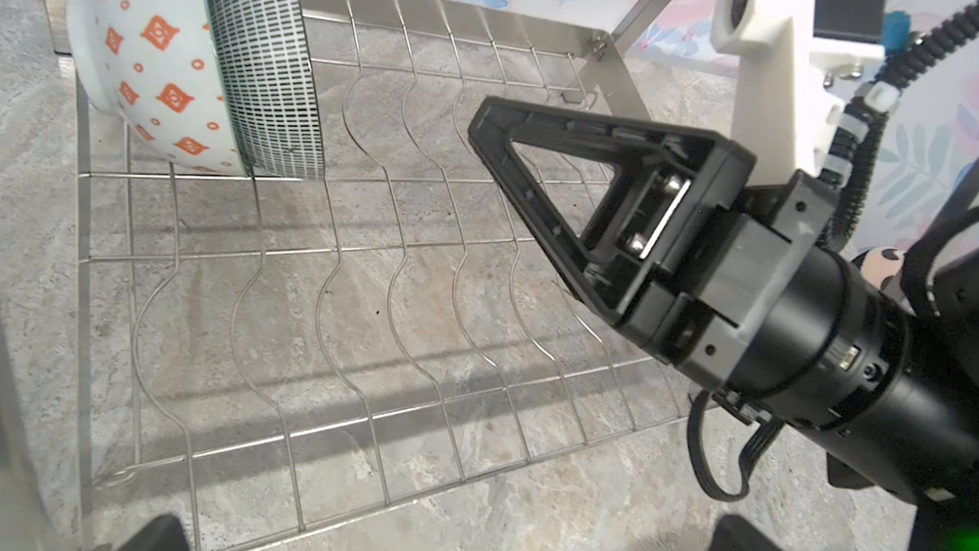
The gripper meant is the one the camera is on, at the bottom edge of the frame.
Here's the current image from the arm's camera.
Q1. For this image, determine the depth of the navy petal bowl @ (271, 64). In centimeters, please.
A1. Looks like 22.5 cm.

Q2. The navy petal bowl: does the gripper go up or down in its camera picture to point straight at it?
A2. Direction: up.

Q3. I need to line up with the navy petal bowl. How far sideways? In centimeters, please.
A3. 7.3 cm to the left, approximately.

